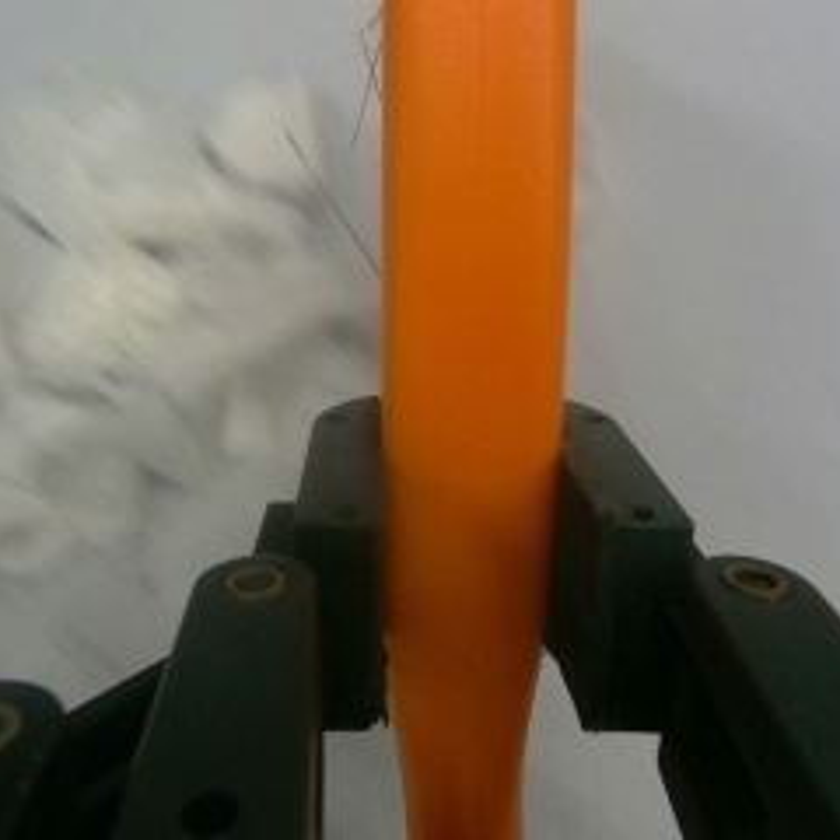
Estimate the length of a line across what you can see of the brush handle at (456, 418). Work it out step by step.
True span ≈ 2.1 cm
Opposite edges: (384, 417), (562, 421)
Span in pixels = √((562 − 384)² + (421 − 417)²) = 178 px
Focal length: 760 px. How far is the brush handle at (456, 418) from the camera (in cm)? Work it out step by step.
Depth = focal length × true span ÷ span in pixels = 760 × 2.1 ÷ 178 = 9.0 cm
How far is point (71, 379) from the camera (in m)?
0.185
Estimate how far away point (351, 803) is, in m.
0.157
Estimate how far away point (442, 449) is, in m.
0.088
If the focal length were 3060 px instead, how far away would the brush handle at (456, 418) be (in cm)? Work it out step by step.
Depth = focal length × true span ÷ span in pixels = 3060 × 2.1 ÷ 178 = 36.1 cm
